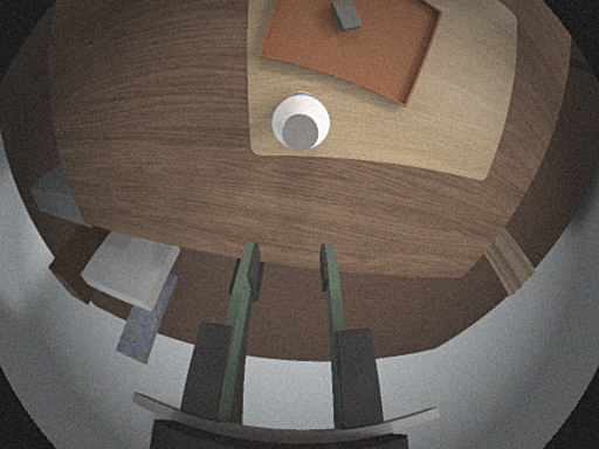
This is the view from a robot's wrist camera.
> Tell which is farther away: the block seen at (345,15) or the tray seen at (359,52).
the tray
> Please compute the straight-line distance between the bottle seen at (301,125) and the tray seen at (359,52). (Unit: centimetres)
18.2 centimetres
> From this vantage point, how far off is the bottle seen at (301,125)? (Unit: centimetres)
15.1 centimetres
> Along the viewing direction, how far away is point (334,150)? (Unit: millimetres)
303 millimetres
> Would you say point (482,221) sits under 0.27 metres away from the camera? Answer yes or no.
no
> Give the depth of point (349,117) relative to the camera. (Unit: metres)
0.268 metres
